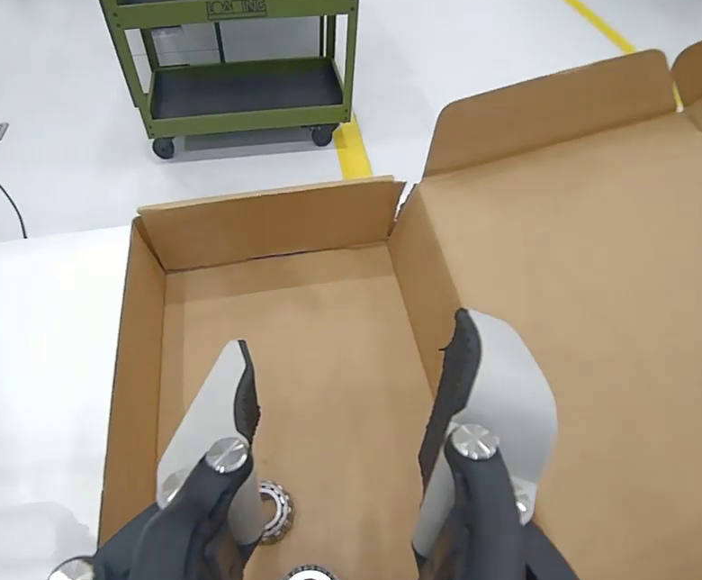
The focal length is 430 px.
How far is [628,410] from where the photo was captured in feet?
0.707

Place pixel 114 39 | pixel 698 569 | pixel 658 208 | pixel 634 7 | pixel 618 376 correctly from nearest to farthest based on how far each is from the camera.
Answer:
1. pixel 698 569
2. pixel 618 376
3. pixel 658 208
4. pixel 114 39
5. pixel 634 7

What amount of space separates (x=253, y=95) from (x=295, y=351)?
1.260 meters

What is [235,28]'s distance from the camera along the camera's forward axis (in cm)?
142.7

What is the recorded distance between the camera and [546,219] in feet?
0.973

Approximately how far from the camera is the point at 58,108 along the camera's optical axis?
1575mm

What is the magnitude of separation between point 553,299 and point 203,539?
0.245m

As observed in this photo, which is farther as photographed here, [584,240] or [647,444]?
[584,240]

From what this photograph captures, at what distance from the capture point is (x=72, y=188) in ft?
4.300

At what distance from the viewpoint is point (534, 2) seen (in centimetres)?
209.3

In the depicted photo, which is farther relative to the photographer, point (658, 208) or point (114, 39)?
point (114, 39)

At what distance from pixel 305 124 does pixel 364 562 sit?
131.3cm

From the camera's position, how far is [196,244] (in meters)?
0.355

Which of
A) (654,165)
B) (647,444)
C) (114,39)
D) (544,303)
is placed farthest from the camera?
(114,39)

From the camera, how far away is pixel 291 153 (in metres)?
1.410

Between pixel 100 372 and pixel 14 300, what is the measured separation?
0.122m

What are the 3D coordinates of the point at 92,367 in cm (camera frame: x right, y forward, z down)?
(-20.2, 32.0, 5.9)

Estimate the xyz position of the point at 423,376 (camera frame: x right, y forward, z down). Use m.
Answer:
(0.051, 0.309, 0.063)

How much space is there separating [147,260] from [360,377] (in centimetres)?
18.8

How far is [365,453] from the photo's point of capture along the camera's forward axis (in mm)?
275

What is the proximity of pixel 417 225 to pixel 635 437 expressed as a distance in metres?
0.200

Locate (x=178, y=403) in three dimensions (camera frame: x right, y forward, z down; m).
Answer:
(-0.125, 0.298, 0.081)

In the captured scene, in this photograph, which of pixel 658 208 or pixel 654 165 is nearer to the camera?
pixel 658 208
